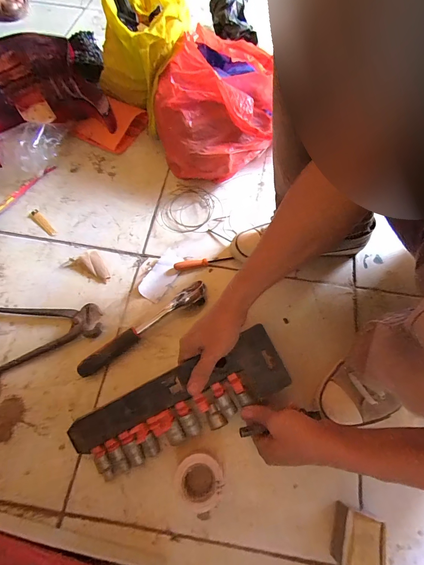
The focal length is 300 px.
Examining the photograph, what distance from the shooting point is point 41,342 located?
1.674ft

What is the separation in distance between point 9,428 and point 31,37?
0.864m

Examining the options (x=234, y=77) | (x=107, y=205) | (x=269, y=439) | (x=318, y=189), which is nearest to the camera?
(x=318, y=189)

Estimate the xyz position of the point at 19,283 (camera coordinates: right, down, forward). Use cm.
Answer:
(-34.6, 0.0, 55.5)

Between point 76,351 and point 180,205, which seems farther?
point 180,205

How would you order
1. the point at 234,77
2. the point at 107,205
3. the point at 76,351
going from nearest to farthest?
1. the point at 76,351
2. the point at 234,77
3. the point at 107,205

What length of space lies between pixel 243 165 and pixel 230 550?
2.076 feet

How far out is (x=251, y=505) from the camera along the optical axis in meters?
0.426

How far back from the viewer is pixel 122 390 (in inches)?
19.06

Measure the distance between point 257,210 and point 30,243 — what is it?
45.1cm

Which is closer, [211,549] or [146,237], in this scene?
[211,549]

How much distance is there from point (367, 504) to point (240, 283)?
1.170 feet

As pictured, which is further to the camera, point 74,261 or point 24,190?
point 24,190

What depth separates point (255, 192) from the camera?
2.088ft

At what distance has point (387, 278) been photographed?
21.86 inches

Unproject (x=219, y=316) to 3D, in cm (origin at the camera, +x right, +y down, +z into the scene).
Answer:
(1.1, 4.5, 40.5)

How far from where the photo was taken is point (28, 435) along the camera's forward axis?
0.460 meters

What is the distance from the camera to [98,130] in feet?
2.267

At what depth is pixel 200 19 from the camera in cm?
93.8

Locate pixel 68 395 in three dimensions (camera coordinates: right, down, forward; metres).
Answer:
(-0.222, 0.173, 0.480)

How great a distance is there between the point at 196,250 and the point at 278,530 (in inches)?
17.56

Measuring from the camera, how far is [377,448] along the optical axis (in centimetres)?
32.3

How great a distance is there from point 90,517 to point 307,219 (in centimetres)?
48.5
